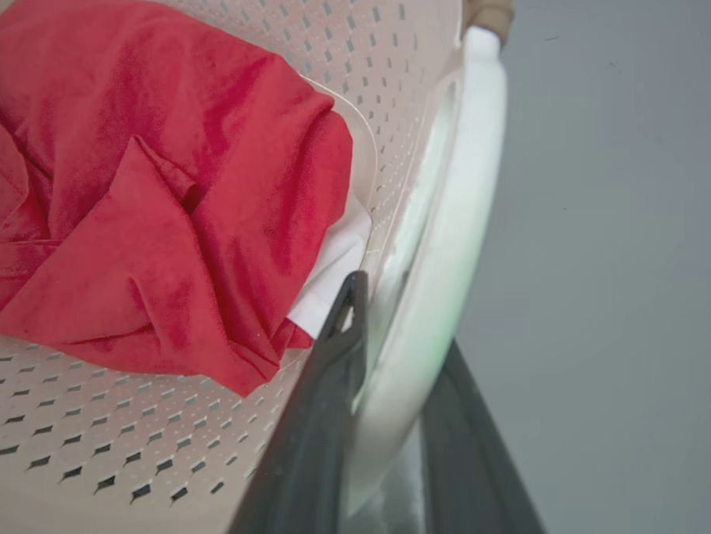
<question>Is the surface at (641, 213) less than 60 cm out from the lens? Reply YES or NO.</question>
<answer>YES</answer>
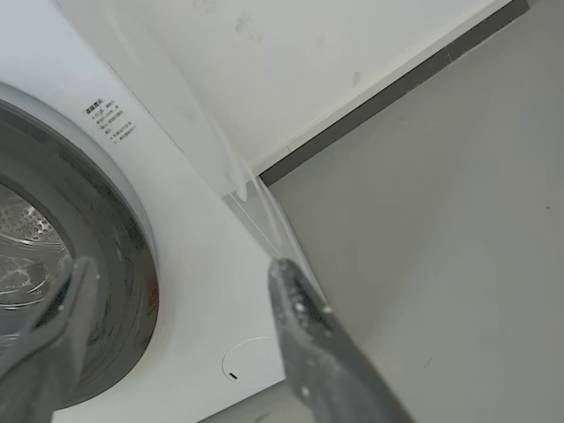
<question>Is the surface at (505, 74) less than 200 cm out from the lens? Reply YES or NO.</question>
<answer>YES</answer>
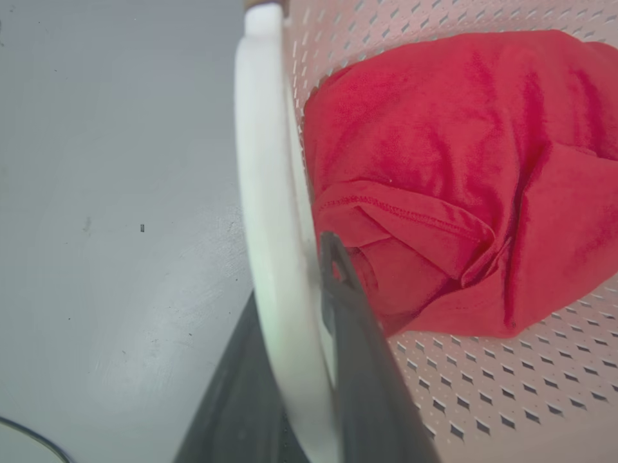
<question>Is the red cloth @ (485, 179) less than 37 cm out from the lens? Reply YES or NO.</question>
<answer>YES</answer>
